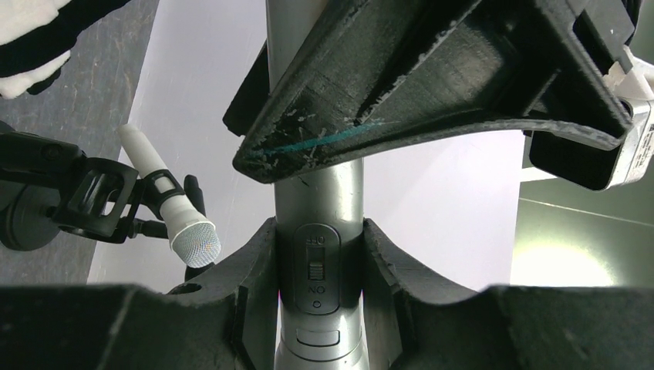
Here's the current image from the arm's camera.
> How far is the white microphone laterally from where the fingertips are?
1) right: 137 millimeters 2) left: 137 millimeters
2)
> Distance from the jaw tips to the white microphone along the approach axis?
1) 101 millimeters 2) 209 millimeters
1)
